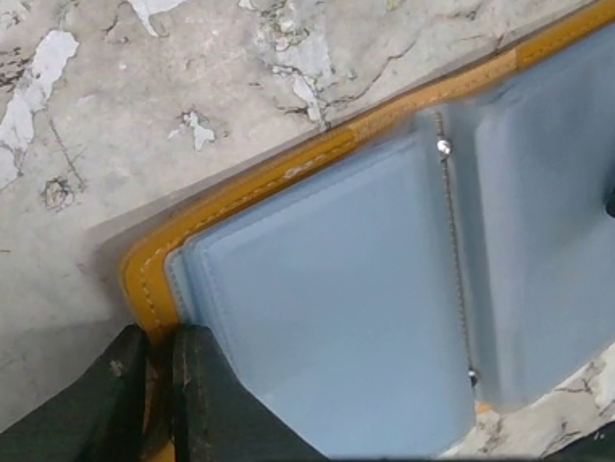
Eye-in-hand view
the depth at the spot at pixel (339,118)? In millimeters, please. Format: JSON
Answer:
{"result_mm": 153}
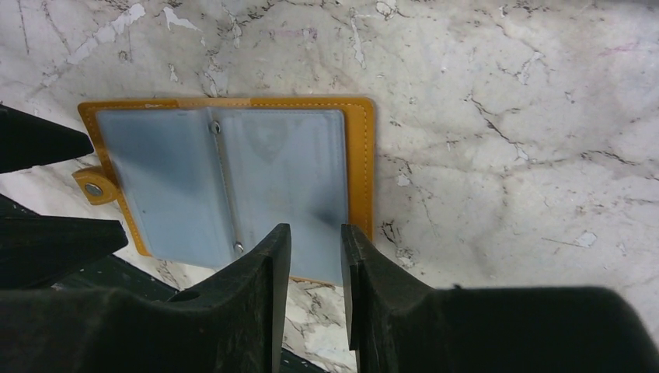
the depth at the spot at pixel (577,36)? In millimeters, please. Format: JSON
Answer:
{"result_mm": 118}
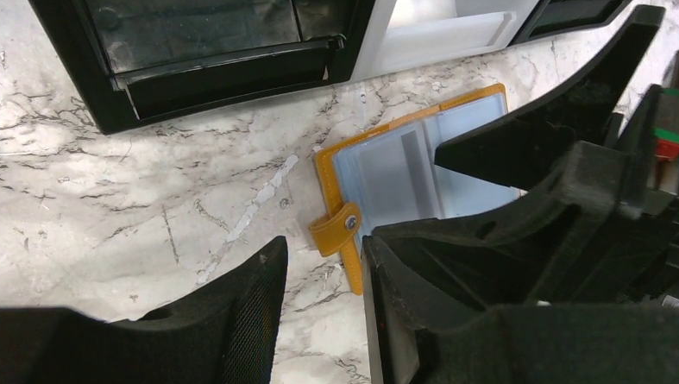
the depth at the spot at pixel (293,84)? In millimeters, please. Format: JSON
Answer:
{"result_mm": 185}
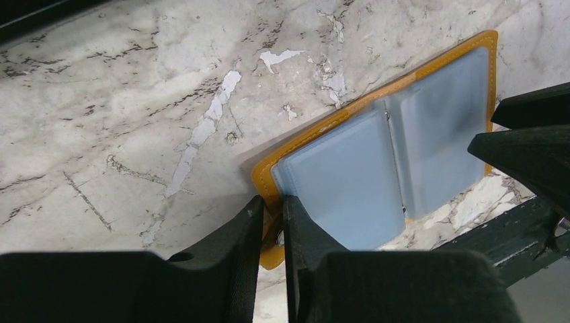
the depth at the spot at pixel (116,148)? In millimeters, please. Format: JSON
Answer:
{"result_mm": 116}
